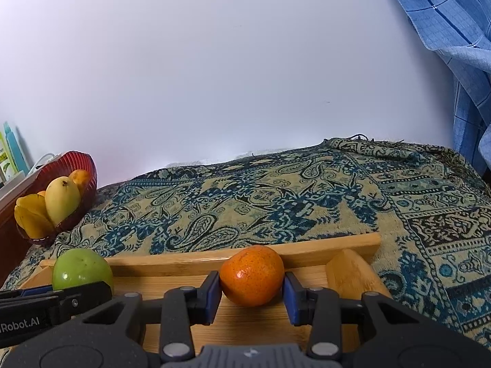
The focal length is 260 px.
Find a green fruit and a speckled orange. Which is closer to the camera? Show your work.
Green fruit: at (81, 271), depth ≈ 16.1 cm
Speckled orange: at (251, 274), depth ≈ 12.8 cm
Comparison: 12.8 < 16.1
Closer: speckled orange
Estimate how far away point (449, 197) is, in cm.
23.4
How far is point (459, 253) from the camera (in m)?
0.165
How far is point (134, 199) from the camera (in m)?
0.405
